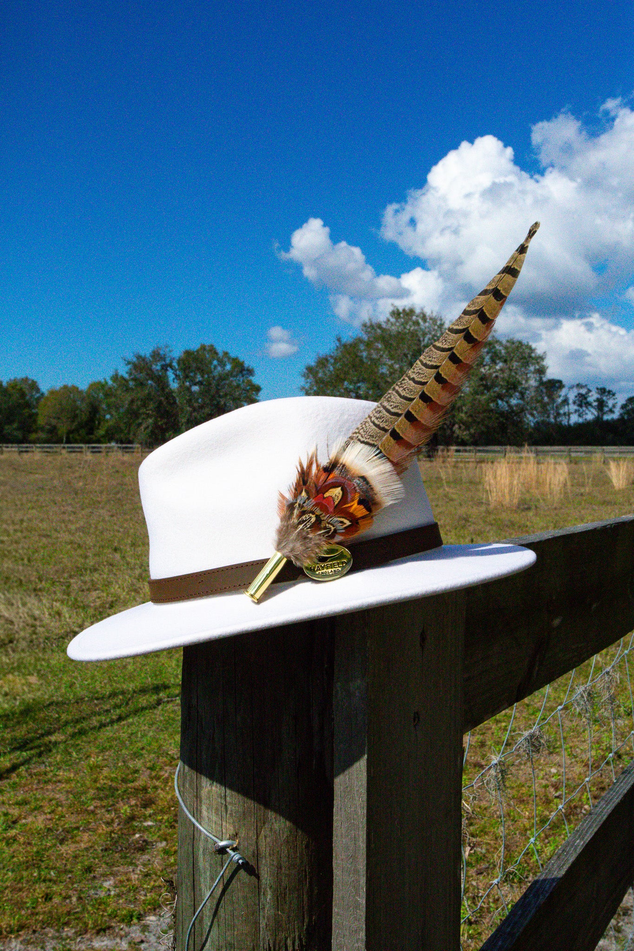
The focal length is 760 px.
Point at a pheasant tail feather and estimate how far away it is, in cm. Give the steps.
Position in the image: (437, 374)
Edge pixels: (380, 450), (538, 222)
Apparent size = √((538 - 380)² + (450 - 222)²) = 277 px
Physical size ≈ 18.9 cm
Depth = focal length · physical size / apparent size = 760 · 18.9 / 277 = 51.9 cm
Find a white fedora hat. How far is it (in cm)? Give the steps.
Position in the image: (242, 522)
Edge pixels: (68, 648), (532, 552)
Apparent size = √((532 - 68)² + (648 - 552)²) = 474 px
Physical size ≈ 34.1 cm
Depth = focal length · physical size / apparent size = 760 · 34.1 / 474 = 54.7 cm
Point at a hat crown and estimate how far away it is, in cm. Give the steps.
Position in the image: (247, 482)
Edge pixels: (145, 513), (415, 465)
Apparent size = √((415 - 145)² + (513 - 465)²) = 274 px
Physical size ≈ 20.1 cm
Depth = focal length · physical size / apparent size = 760 · 20.1 / 274 = 55.8 cm
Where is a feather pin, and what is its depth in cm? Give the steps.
Position in the image: (383, 439)
Edge pixels: (255, 598), (537, 222)
Apparent size = √((537 - 255)² + (598 - 222)²) = 470 px
Physical size ≈ 32.2 cm
Depth = focal length · physical size / apparent size = 760 · 32.2 / 470 = 52.1 cm
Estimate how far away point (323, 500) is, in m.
0.513
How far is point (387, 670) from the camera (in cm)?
46.6
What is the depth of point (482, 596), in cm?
58.2
